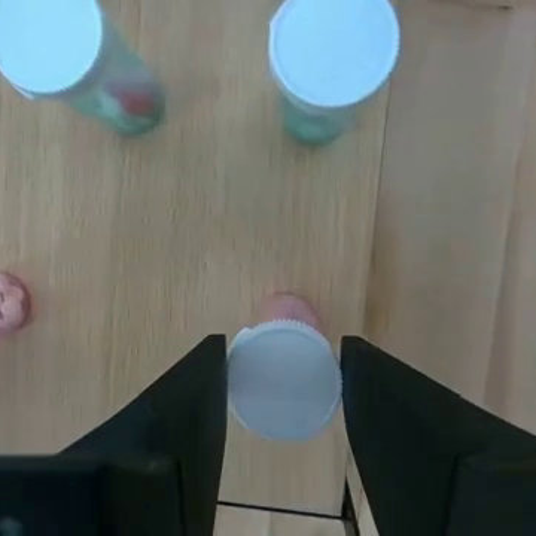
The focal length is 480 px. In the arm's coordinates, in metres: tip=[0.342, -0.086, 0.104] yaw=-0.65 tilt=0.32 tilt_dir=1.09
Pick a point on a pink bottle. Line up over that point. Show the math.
Pink bottle: at (282, 374)
Going straight down, the gripper lands at: (285, 356)
Gap right in the picture ≈ -0.001 m
Gap up in the picture ≈ -0.003 m
Picture right, in the arm's axes = (cos(yaw), sin(yaw)) = (cos(-0.65), sin(-0.65)) = (0.796, -0.605)
Picture up, in the arm's axes = (-sin(yaw), cos(yaw)) = (0.605, 0.796)
Move = gap right × picture right + gap up × picture up = -0.001 × (0.796, -0.605) + (-0.003) × (0.605, 0.796) = (-0.003, -0.002) m
Goal = tip + move = (0.342, -0.086) + (-0.003, -0.002) = (0.339, -0.088) m
Length of the move = √((-0.003)² + (-0.002)²) = 0.004 m
Already lined up (within 0.02 m)? 0.004 < 0.02, so yes
